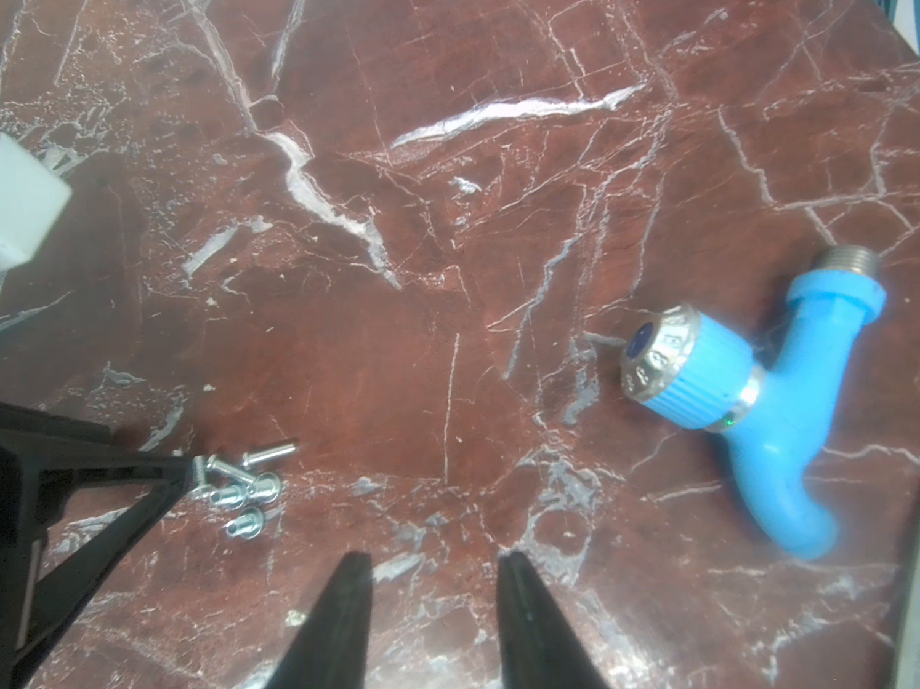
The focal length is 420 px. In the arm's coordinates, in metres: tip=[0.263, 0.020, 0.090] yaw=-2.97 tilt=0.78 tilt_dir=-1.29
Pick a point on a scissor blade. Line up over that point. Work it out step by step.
Scissor blade: pixel (919, 632)
Spot straight below the gripper: (453, 531)
Error right in the picture ≈ 0.164 m
Error up in the picture ≈ -0.026 m
Picture right, in the arm's axes = (cos(yaw), sin(yaw)) = (cos(-2.97), sin(-2.97)) = (-0.985, -0.171)
Picture up, in the arm's axes = (-sin(yaw), cos(yaw)) = (0.171, -0.985)
Move = error right * picture right + error up * picture up = 0.164 * (-0.985, -0.171) + (-0.026) * (0.171, -0.985) = (-0.166, -0.002) m
Target = tip + move = (0.263, 0.020) + (-0.166, -0.002) = (0.097, 0.018) m
Distance to move = sqrt((-0.166)^2 + (-0.002)^2) = 0.166 m
Lined up to begin with (within 0.02 m)? 0.166 >= 0.02, so no
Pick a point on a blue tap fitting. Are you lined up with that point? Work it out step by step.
Blue tap fitting: pixel (694, 373)
Spot straight below the gripper: (453, 531)
Error right in the picture ≈ 0.084 m
Error up in the picture ≈ 0.052 m
Picture right, in the arm's axes = (cos(yaw), sin(yaw)) = (cos(-2.97), sin(-2.97)) = (-0.985, -0.171)
Picture up, in the arm's axes = (-sin(yaw), cos(yaw)) = (0.171, -0.985)
Move = error right * picture right + error up * picture up = 0.084 * (-0.985, -0.171) + 0.052 * (0.171, -0.985) = (-0.074, -0.066) m
Target = tip + move = (0.263, 0.020) + (-0.074, -0.066) = (0.189, -0.046) m
Distance to move = sqrt((-0.074)^2 + (-0.066)^2) = 0.099 m
Lined up (within 0.02 m)? 0.099 >= 0.02, so no
